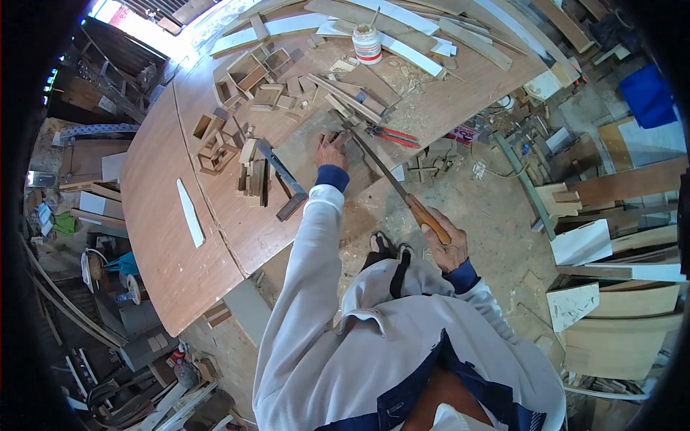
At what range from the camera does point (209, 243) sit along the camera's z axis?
0.665m

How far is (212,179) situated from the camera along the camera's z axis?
66.0cm

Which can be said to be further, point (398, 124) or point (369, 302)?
point (398, 124)

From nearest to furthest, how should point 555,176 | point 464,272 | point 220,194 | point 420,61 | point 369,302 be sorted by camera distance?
point 464,272 < point 369,302 < point 420,61 < point 220,194 < point 555,176

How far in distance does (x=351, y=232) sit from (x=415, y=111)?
0.909m

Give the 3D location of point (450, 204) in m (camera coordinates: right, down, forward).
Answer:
(0.574, -0.112, 1.273)

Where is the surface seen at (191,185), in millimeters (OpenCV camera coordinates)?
(-638, -144, 671)

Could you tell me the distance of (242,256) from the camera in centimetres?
64.6

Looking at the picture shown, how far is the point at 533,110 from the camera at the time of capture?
1038mm

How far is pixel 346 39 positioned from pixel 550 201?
4.812ft

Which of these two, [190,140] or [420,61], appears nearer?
[420,61]

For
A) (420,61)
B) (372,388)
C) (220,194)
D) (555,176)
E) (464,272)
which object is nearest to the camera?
(372,388)

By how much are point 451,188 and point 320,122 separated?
3.236 ft

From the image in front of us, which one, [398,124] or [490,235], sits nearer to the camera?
[398,124]

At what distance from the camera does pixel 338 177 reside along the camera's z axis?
1.613 ft

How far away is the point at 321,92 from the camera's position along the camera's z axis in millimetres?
576

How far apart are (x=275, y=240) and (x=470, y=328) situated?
0.548 m

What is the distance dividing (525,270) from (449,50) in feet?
4.875

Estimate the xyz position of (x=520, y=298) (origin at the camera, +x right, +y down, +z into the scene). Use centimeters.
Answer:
(121.7, 56.1, 124.5)

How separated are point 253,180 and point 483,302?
0.643 m

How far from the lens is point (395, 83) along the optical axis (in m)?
0.552

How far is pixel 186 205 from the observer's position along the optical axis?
0.678 meters

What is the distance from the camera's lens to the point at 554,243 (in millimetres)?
1155
